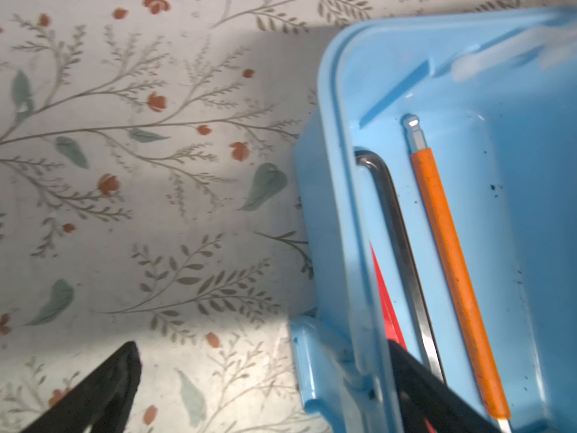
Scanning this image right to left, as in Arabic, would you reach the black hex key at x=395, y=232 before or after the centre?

before

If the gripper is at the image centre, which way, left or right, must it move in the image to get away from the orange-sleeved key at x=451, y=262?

left

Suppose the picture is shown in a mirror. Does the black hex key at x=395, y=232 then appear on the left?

yes

